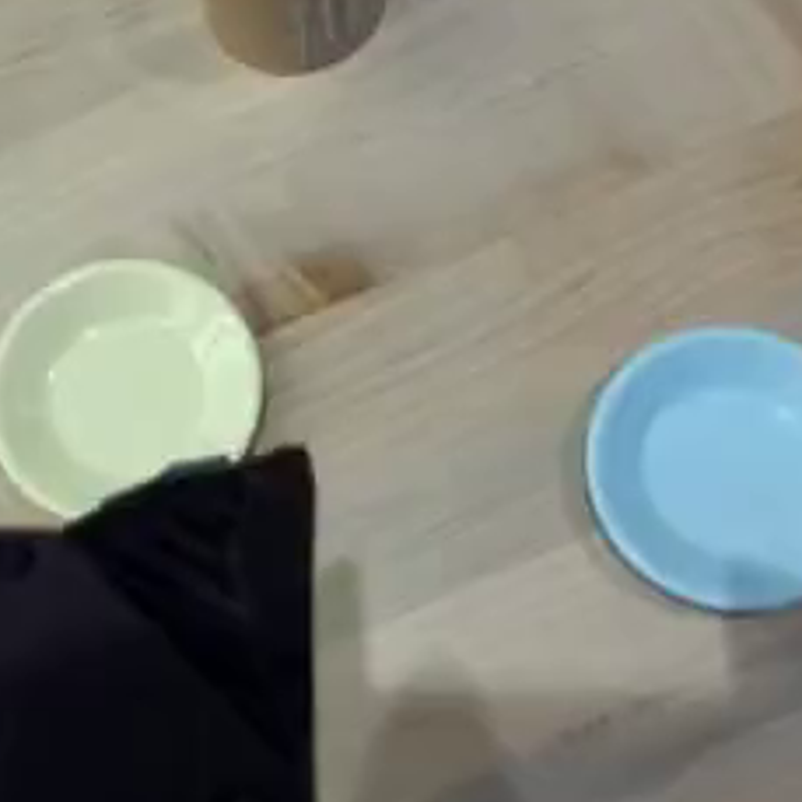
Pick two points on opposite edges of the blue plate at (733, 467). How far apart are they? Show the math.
Real span: about 7.9 cm
Edges: (733, 327), (733, 611)
Span in the image = 611 - 327 = 284 px
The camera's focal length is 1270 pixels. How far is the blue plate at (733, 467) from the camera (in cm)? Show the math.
Distance from the camera = focal length * real span / span in the image = 1270 * 7.9 / 284 = 35.3 cm
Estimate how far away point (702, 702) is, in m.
0.340
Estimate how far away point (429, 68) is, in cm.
39.8
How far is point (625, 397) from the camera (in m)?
0.355
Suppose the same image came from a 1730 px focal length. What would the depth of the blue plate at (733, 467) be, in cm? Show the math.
Distance from the camera = focal length * real span / span in the image = 1730 * 7.9 / 284 = 48.1 cm
